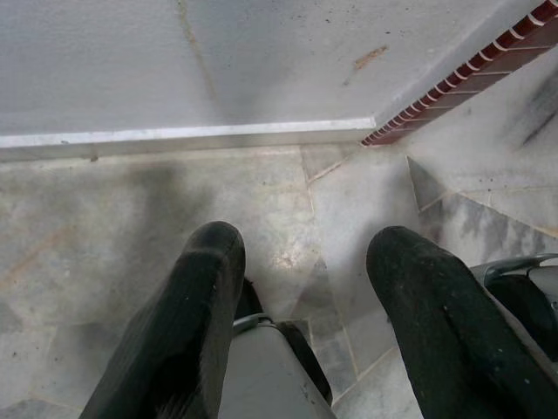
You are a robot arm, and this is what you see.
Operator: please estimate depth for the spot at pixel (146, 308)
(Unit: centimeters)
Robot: approx. 6.4 centimeters
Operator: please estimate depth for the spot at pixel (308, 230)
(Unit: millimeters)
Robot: approx. 675 millimeters
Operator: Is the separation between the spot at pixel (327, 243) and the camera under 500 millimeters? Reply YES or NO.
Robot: NO
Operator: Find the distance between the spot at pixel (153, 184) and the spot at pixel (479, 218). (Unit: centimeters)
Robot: approx. 65.3 centimeters
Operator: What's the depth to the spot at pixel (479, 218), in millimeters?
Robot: approx. 727 millimeters
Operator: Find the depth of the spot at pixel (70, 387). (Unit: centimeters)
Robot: approx. 60.6 centimeters
